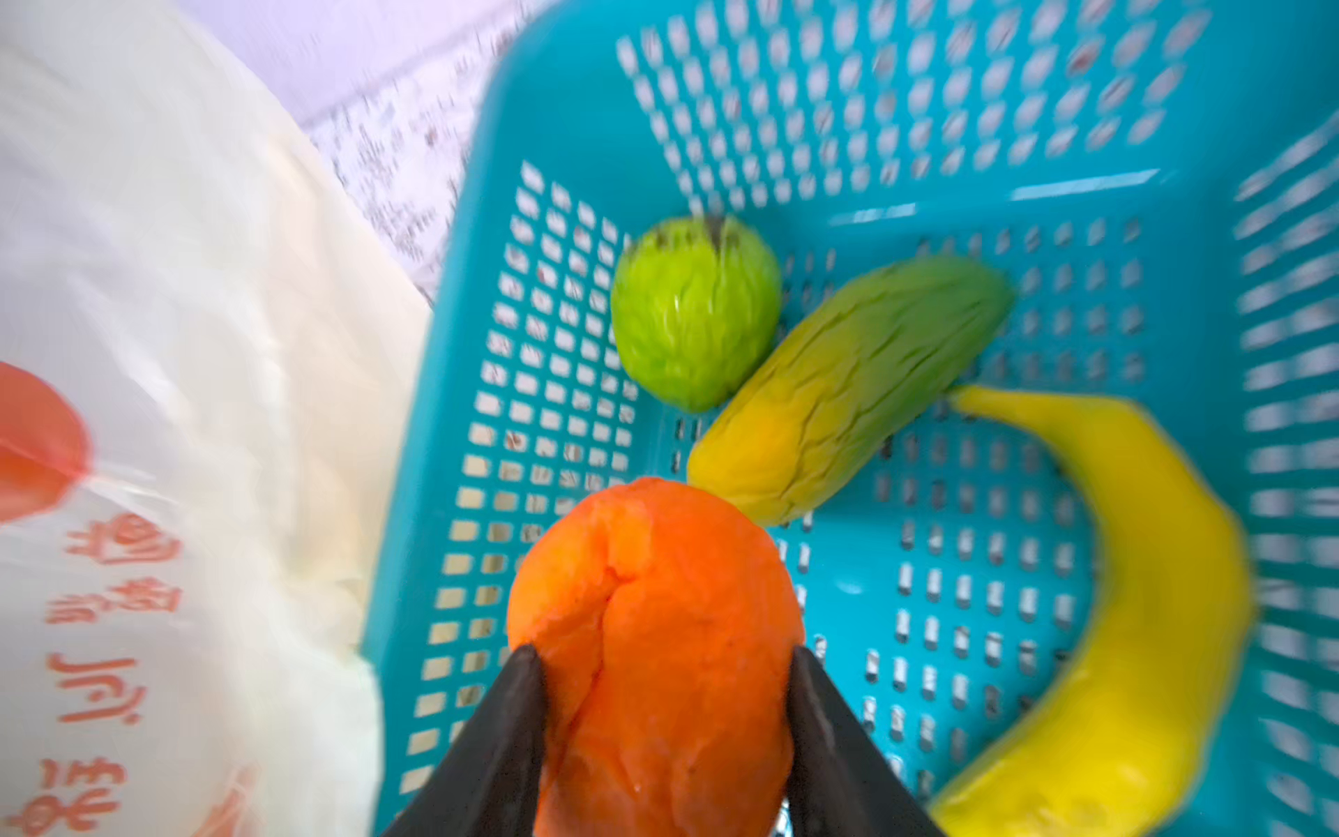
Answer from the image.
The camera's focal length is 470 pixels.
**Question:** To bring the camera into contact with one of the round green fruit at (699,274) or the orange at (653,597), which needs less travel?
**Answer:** The orange

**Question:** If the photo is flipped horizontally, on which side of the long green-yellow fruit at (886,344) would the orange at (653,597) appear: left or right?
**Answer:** Right

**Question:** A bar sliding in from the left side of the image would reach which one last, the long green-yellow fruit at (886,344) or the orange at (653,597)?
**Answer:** The long green-yellow fruit

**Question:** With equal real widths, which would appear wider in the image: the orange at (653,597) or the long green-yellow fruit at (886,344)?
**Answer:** The orange

